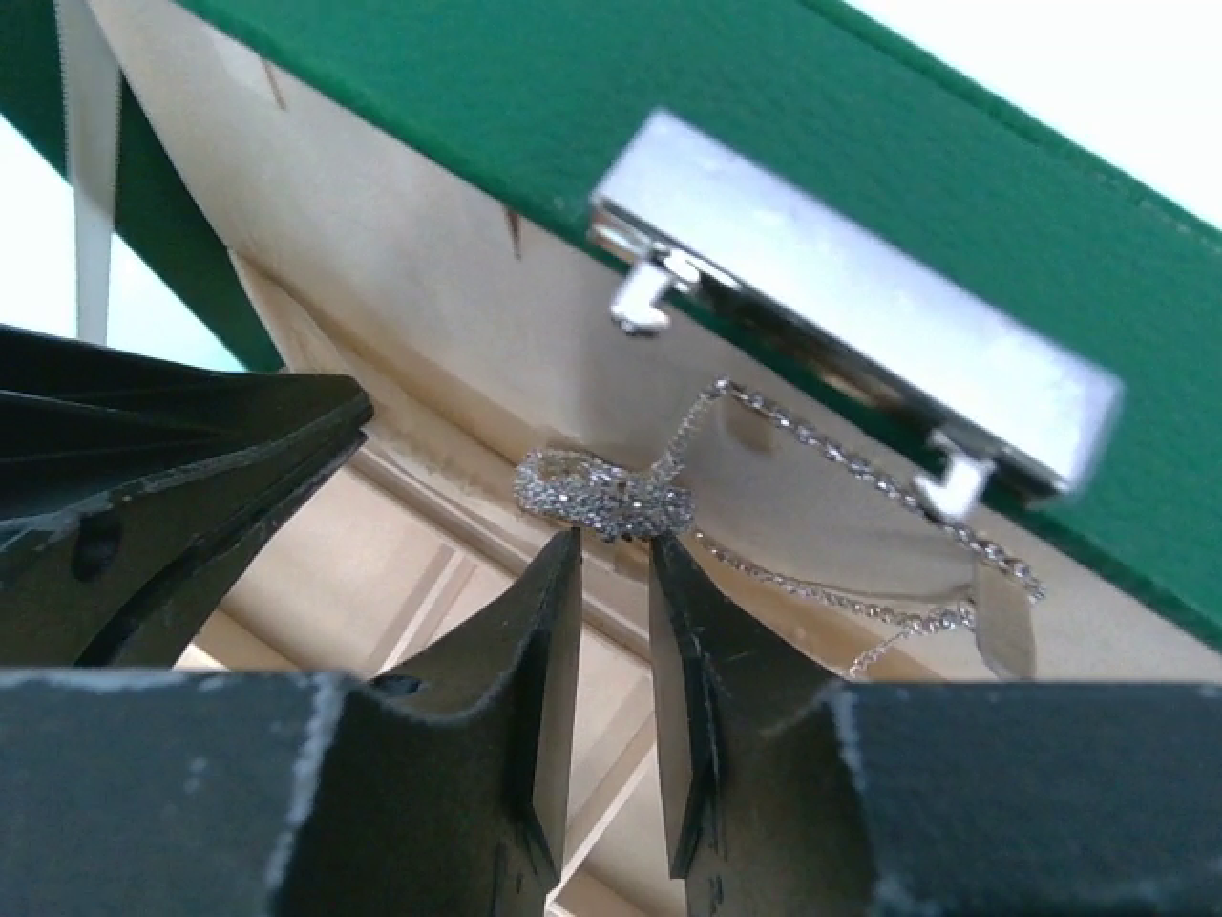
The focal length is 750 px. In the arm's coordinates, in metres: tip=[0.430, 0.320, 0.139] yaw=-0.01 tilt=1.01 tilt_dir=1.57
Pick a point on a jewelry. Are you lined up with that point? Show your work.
Jewelry: at (575, 488)
Going straight down, the gripper lands at: (606, 523)
Gap right in the picture ≈ -0.006 m
Gap up in the picture ≈ 0.007 m
Picture right, in the arm's axes = (cos(yaw), sin(yaw)) = (cos(-0.01), sin(-0.01)) = (1.000, -0.010)
Picture up, in the arm's axes = (-sin(yaw), cos(yaw)) = (0.010, 1.000)
Move = gap right × picture right + gap up × picture up = -0.006 × (1.000, -0.010) + 0.007 × (0.010, 1.000) = (-0.006, 0.007) m
Goal = tip + move = (0.430, 0.320) + (-0.006, 0.007) = (0.424, 0.327) m
Length of the move = √((-0.006)² + 0.007²) = 0.009 m
Lined up (within 0.02 m)? 0.009 < 0.02, so yes
